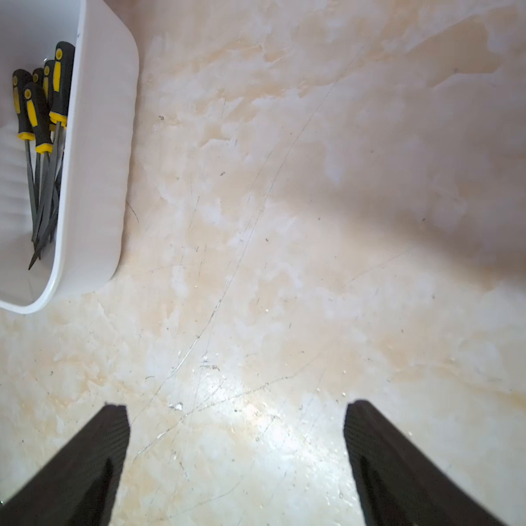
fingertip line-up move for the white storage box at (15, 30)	left: 20.3 cm / up: 14.3 cm
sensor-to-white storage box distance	27.0 cm
